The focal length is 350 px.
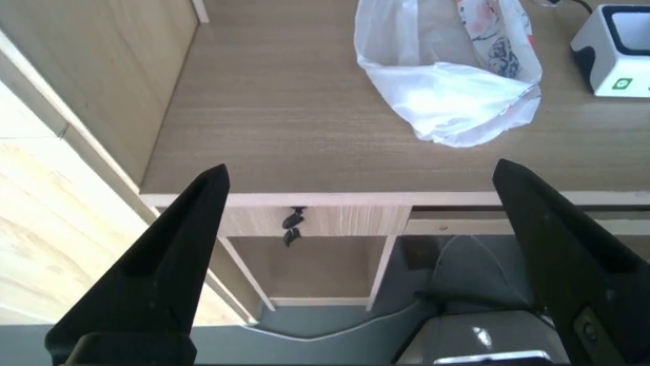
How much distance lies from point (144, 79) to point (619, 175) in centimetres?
55.0

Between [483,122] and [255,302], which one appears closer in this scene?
[483,122]

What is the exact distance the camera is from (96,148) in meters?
0.320

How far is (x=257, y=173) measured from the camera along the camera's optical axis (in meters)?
0.395

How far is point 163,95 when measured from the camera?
0.443 meters

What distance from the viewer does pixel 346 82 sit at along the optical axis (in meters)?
0.477

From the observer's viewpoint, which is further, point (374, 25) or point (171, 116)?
point (374, 25)

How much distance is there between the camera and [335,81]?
1.571 feet

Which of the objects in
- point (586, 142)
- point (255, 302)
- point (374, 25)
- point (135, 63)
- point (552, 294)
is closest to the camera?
point (552, 294)

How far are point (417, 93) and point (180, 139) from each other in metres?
0.282

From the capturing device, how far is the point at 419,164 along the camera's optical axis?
400 millimetres

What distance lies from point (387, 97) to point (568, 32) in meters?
0.360

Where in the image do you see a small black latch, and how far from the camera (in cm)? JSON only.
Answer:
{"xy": [292, 224], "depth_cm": 41.5}

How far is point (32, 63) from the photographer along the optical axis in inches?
9.72

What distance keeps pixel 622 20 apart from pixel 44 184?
0.695 m

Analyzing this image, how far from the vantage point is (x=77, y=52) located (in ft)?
0.961

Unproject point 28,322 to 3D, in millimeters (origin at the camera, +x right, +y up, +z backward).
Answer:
(-794, -373, -934)

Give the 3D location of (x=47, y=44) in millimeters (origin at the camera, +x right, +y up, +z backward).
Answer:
(-207, 103, -263)
